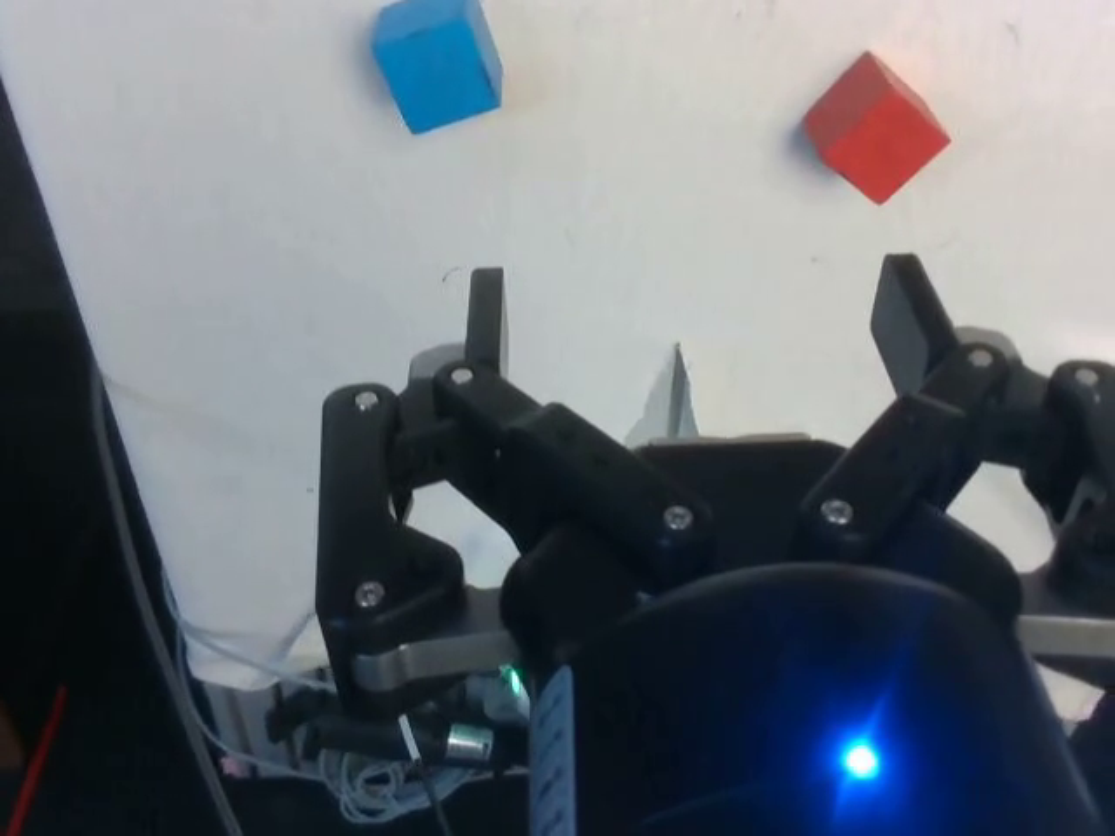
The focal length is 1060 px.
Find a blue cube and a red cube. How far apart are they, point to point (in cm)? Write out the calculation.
Blue cube: pixel (439, 63), depth ~ 51.5 cm
Red cube: pixel (875, 126), depth ~ 54.7 cm
Offset in the image plane ~ 22.1 cm
Depth offset = 54.7 - 51.5 = 3.2 cm
Straight-line distance = sqrt(offset in the image plane**2 + depth offset**2) = sqrt(22.1**2 + 3.2**2) = 22.3 cm
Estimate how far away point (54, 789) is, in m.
1.020
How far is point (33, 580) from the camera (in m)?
1.182
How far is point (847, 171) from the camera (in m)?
0.563
